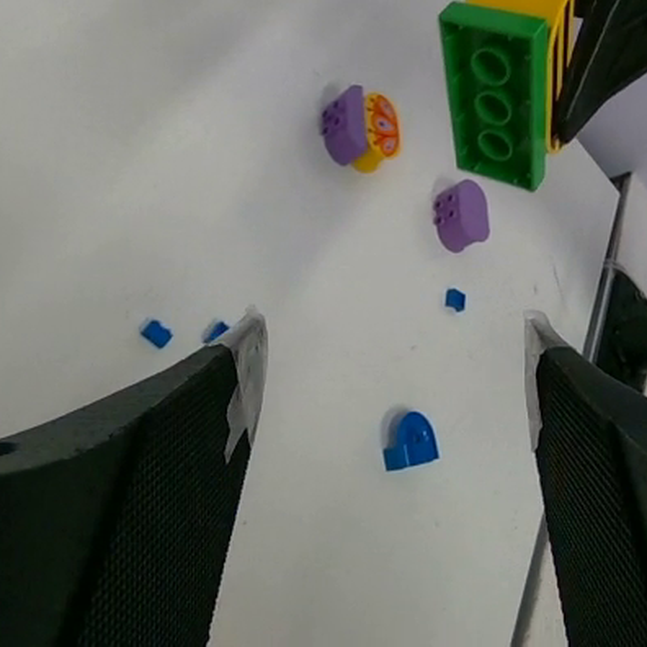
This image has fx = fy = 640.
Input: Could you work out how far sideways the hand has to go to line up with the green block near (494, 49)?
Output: 2.6cm right.
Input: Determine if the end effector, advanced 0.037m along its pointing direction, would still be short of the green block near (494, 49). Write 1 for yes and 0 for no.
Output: 1
